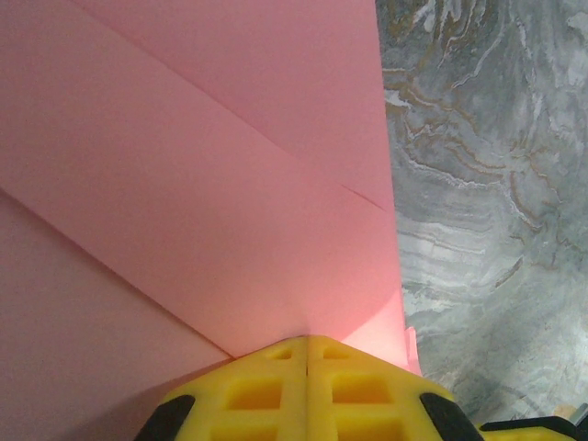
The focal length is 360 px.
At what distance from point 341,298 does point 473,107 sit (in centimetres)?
7.3

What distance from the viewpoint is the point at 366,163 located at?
0.09 metres

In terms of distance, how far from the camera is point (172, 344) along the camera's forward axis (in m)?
0.07

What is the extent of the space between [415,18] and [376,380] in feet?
0.28

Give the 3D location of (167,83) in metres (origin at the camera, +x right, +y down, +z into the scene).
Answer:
(-0.022, -0.023, 0.060)

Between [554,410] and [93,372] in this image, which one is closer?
[93,372]

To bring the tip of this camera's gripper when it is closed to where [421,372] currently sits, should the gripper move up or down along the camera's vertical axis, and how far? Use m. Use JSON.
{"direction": "down", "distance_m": 0.022}

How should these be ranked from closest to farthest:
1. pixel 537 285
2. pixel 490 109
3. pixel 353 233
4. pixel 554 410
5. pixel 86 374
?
pixel 86 374
pixel 353 233
pixel 490 109
pixel 537 285
pixel 554 410

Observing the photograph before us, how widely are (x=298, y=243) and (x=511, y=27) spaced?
10.1 centimetres

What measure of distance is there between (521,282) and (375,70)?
0.14m

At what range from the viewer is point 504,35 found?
11.3 centimetres

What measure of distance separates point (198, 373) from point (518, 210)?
143mm

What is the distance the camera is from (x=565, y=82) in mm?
148

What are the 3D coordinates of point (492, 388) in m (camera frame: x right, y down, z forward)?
(0.103, 0.088, 0.188)

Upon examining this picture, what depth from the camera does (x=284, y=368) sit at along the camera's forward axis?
0.07 metres

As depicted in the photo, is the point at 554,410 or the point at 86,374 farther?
the point at 554,410

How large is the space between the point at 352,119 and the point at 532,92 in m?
0.09

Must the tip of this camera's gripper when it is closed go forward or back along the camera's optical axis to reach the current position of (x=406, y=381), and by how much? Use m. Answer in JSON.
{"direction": "back", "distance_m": 0.026}

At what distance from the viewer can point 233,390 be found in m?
0.07

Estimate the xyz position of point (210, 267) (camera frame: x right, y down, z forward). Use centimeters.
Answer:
(-1.7, 0.9, 7.2)

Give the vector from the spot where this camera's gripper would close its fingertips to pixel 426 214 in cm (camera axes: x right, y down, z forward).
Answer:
(3.9, -3.7, 1.9)

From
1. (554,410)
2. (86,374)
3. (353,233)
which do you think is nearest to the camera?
(86,374)

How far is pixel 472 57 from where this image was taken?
0.11m

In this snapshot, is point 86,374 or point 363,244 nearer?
point 86,374

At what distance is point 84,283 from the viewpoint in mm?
61

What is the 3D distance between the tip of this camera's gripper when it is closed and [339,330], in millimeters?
12

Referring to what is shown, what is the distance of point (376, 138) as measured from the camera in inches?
3.50
